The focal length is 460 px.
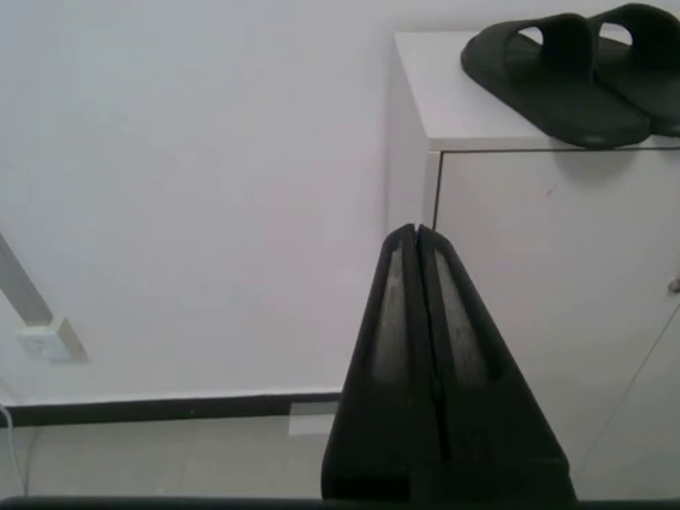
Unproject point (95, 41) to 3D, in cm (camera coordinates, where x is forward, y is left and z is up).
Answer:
(56.8, 28.8, 25.2)

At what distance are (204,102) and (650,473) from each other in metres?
0.859

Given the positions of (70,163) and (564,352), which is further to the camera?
(70,163)

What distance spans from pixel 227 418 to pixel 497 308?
794 mm

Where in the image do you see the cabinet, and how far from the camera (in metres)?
(564, 285), 0.413 metres

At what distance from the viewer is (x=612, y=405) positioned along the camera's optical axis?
1.782ft

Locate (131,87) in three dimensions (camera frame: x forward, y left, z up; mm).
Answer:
(600, 261, 210)

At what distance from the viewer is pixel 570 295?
1.383 ft

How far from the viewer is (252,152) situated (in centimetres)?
65.4

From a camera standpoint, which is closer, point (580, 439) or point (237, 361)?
point (580, 439)

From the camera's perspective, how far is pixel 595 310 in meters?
0.437

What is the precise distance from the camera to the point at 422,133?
337 mm

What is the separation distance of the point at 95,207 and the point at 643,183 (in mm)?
699

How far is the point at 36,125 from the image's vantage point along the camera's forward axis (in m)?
0.630

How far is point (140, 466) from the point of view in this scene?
0.976 meters

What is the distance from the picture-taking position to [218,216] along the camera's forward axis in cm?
71.8

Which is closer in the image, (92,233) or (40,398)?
(92,233)

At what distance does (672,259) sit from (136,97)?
2.079 ft
